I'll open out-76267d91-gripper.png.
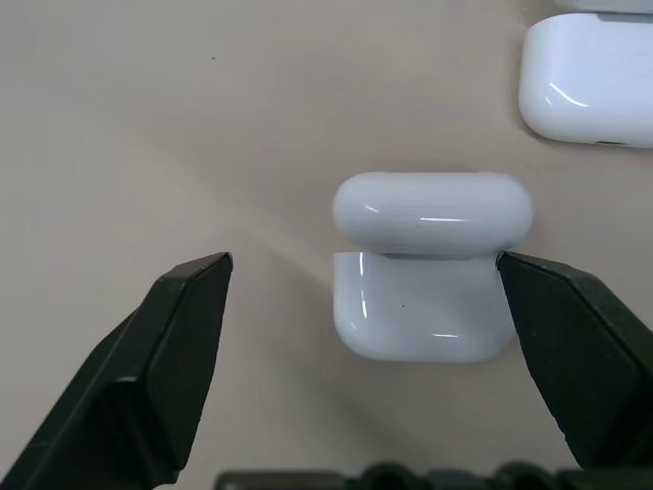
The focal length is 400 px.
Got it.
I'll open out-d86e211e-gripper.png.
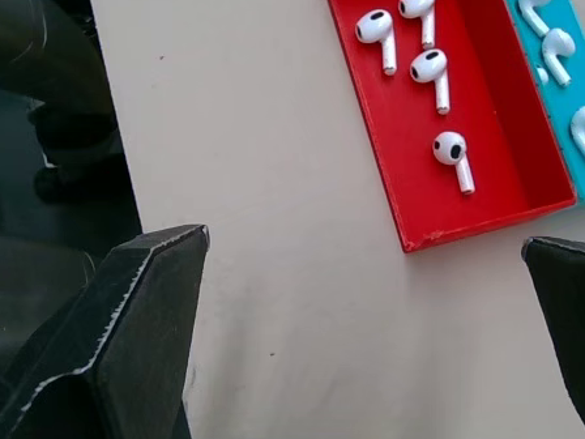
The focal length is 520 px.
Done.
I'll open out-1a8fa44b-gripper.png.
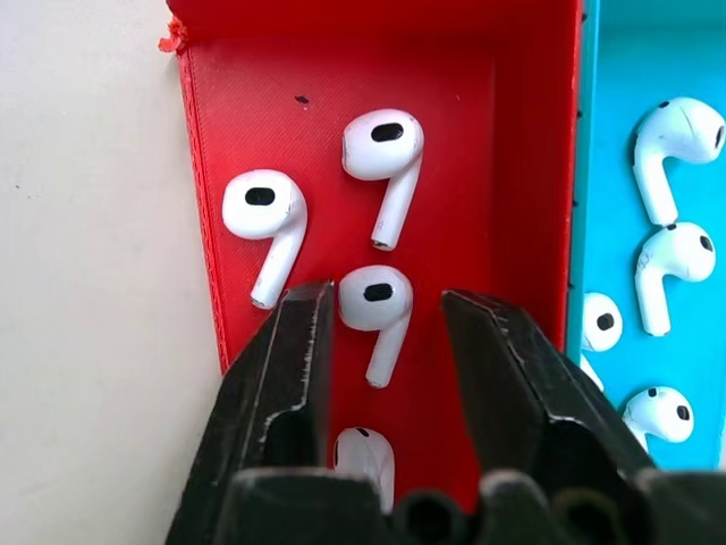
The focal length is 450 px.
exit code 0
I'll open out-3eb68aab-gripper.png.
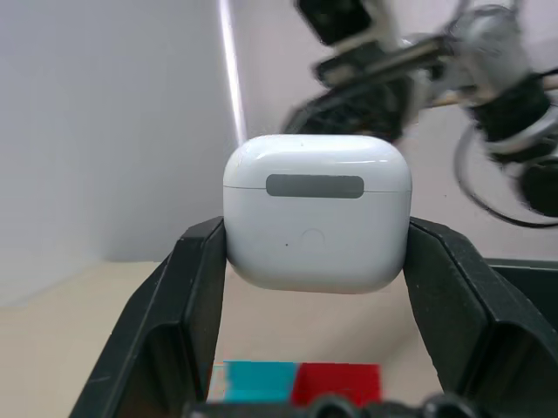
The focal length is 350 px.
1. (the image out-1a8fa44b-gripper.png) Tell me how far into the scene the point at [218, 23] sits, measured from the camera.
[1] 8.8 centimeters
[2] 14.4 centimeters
[1] 8.8 centimeters
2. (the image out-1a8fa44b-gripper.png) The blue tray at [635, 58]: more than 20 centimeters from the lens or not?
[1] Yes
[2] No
[2] No
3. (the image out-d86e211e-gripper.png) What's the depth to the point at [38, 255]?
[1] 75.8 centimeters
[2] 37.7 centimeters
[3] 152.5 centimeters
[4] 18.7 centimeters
[2] 37.7 centimeters
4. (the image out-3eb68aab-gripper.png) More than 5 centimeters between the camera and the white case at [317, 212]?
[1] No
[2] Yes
[2] Yes
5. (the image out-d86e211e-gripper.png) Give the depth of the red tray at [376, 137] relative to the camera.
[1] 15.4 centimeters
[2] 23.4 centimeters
[2] 23.4 centimeters
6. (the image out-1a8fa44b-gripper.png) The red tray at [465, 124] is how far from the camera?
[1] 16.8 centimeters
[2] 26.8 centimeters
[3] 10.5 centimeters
[3] 10.5 centimeters
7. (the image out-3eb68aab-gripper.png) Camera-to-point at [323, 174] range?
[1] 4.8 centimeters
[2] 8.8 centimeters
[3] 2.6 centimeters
[2] 8.8 centimeters
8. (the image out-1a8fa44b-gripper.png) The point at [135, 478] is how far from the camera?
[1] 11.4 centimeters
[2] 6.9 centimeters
[1] 11.4 centimeters
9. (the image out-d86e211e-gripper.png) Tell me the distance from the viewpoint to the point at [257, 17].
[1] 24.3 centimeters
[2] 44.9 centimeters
[1] 24.3 centimeters
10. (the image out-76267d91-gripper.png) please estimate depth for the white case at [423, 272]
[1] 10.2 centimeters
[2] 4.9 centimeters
[1] 10.2 centimeters
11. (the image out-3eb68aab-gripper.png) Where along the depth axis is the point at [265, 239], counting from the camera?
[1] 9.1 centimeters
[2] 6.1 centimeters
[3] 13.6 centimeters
[1] 9.1 centimeters
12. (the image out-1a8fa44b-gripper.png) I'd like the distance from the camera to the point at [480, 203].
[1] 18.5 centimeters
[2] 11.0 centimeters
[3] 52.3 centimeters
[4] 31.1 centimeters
[2] 11.0 centimeters
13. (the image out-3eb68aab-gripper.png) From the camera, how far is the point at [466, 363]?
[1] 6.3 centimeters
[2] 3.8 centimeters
[1] 6.3 centimeters
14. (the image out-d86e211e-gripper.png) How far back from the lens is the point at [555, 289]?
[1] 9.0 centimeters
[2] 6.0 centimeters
[1] 9.0 centimeters
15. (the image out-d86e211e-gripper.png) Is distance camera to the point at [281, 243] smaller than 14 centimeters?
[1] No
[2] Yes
[1] No
